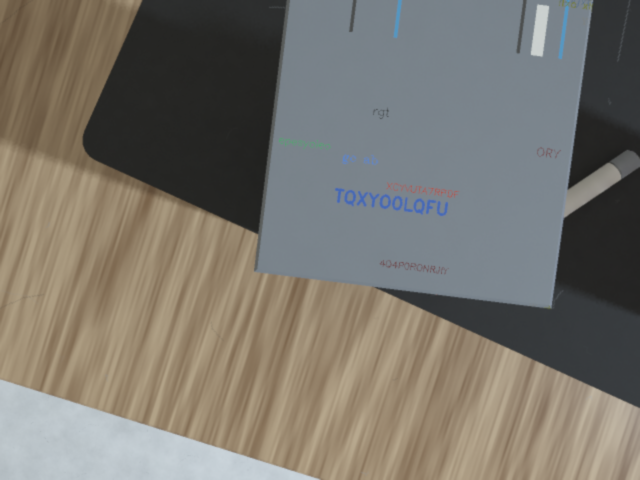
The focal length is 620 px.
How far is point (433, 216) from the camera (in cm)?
14.3
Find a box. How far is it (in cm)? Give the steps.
Location: (424, 145)
Edge pixels: (273, 117), (571, 154)
Size in the image = √((571 - 273)² + (154 - 117)²) = 300 px
True size ≈ 6.9 cm
Depth = focal length × true size / size in the image = 620 × 6.9 / 300 = 14.3 cm
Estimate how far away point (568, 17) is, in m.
0.14
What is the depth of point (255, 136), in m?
0.34
